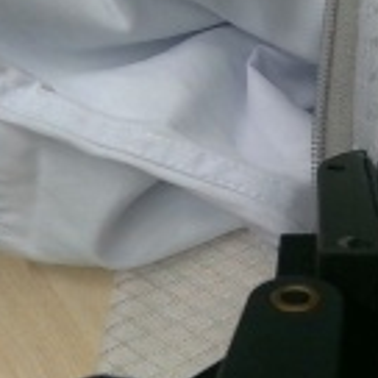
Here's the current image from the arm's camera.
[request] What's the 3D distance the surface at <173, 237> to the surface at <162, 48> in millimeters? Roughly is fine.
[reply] 56 millimeters
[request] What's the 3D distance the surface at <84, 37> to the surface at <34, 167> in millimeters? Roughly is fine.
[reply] 41 millimeters
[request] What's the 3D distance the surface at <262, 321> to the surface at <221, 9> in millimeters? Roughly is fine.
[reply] 122 millimeters
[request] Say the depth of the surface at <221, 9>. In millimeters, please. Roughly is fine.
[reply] 169 millimeters
